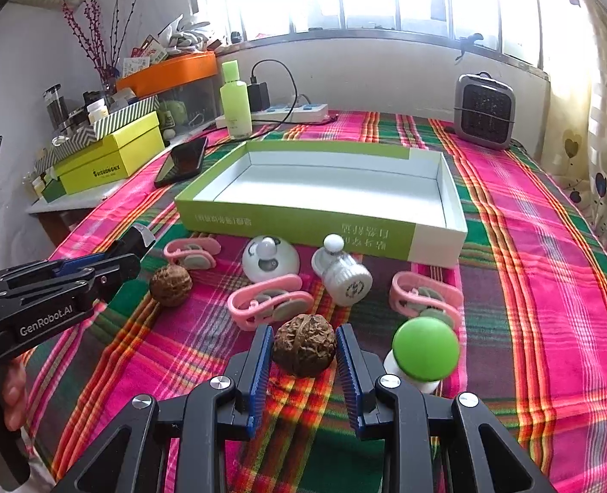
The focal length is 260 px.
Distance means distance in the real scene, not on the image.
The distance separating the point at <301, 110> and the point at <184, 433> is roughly 55 cm.
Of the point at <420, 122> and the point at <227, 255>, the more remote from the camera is the point at <420, 122>.
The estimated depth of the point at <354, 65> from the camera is 56 cm.
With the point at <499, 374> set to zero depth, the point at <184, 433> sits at -6 cm.
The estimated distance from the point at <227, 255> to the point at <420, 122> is 50 cm.
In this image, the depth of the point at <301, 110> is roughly 49 cm.
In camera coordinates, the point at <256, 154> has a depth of 33 cm.
